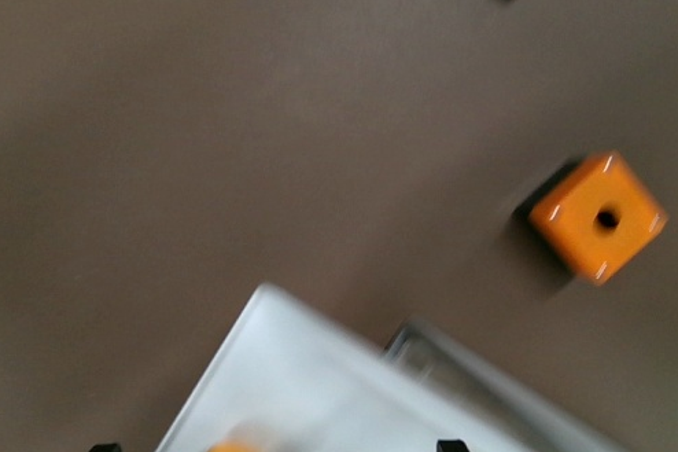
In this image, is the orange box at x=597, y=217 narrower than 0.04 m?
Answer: nope
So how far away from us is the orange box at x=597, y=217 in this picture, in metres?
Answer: 0.442 m or so.
